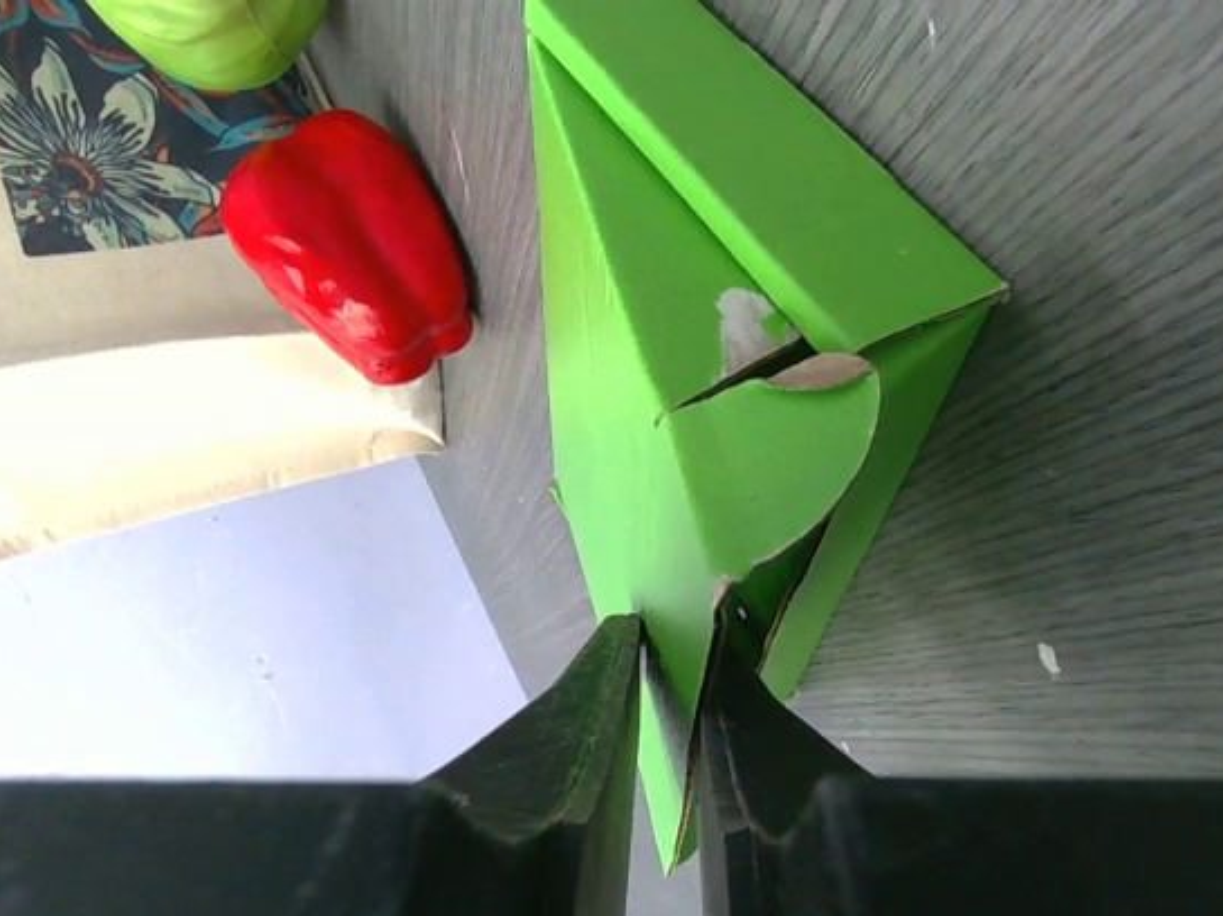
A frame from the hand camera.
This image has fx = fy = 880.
(1) narrower than 0.04 m, the pepper @ 330,212?
A. No
B. Yes
Solution: A.
(2) Which lies at the greater depth: the pepper @ 330,212 or the paper box @ 734,252?
A. the paper box
B. the pepper
Solution: B.
(3) What is the direct line distance between the paper box @ 734,252 and the pepper @ 330,212?
A. 0.522 m
B. 1.129 m
C. 0.111 m
D. 0.241 m
Solution: D.
